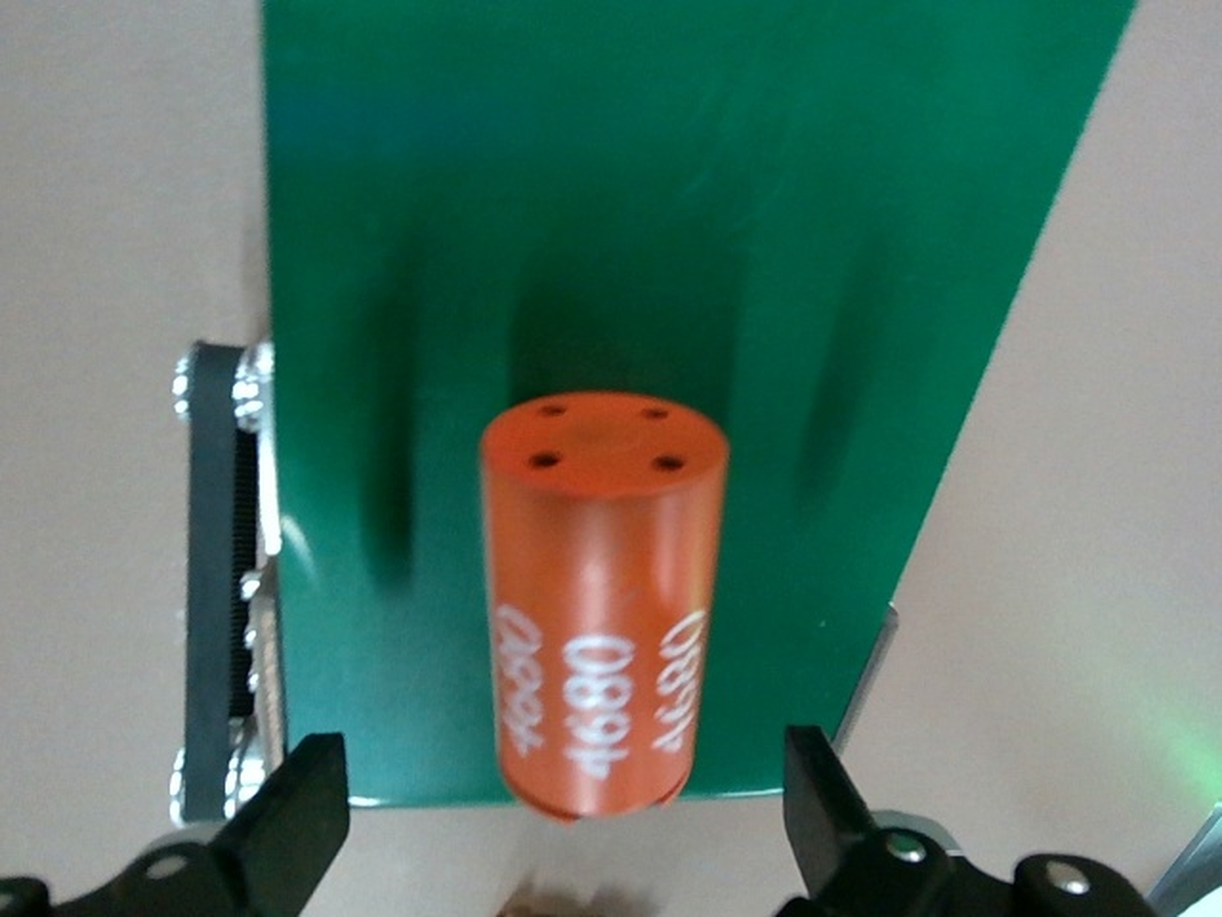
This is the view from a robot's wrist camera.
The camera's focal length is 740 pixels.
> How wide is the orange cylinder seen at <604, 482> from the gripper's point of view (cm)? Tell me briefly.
The width of the orange cylinder seen at <604, 482> is 4.0 cm.
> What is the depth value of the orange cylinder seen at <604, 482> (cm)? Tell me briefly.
The orange cylinder seen at <604, 482> has a depth from the camera of 11.7 cm.
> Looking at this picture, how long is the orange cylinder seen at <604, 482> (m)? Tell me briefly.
The longest visible dimension of the orange cylinder seen at <604, 482> is 0.082 m.
